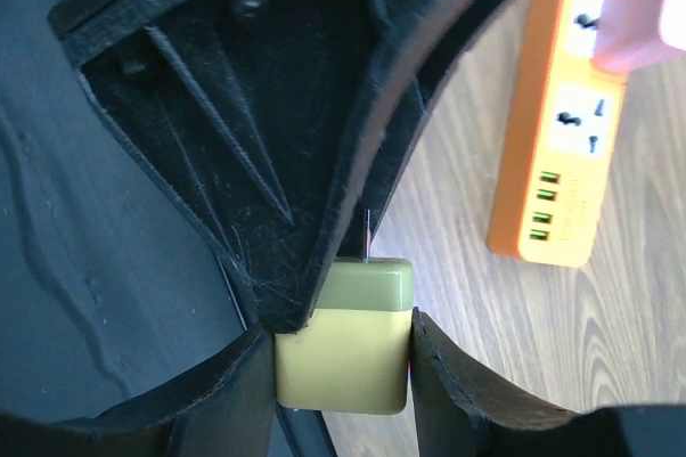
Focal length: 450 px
Operator: Which of the orange plastic power strip or the pink plug seen at (648, 26) leaves more empty space between itself and the top of the image?
Robot: the orange plastic power strip
Operator: Suppose the orange plastic power strip and the small yellow cube-shaped plug seen at (344, 362) traded spots. Would the orange plastic power strip then be nearer the camera than the small yellow cube-shaped plug seen at (344, 362)?
Robot: yes
Operator: If the image were displayed upside down on a monitor, which of the small yellow cube-shaped plug seen at (344, 362) or the pink plug seen at (648, 26) would a viewer see further down the screen?
Robot: the pink plug
Operator: Which of the small yellow cube-shaped plug seen at (344, 362) or the pink plug seen at (648, 26) would a ball rolled straight from the camera at constant speed take longer to hit, if aimed at each in turn?
Robot: the pink plug
Operator: If your gaze crosses the photo side to side and lands on the small yellow cube-shaped plug seen at (344, 362) earlier than the orange plastic power strip, which edge is it heading toward, right or left?
Robot: right
Operator: Which side of the pink plug seen at (648, 26) would I tap, left or right as seen in the image, to move it farther from the small yellow cube-shaped plug seen at (344, 362)?
Robot: left
